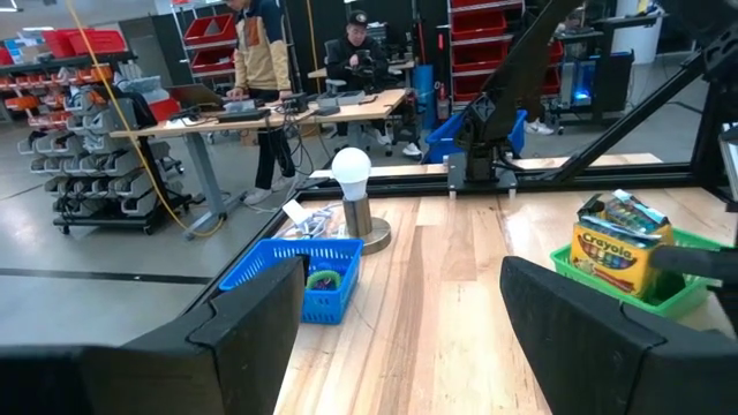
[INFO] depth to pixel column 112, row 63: 2.3 m
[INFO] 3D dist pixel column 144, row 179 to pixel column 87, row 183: 0.4 m
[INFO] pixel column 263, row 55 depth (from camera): 2.6 m
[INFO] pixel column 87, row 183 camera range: 2.6 m
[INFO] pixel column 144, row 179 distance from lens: 2.7 m
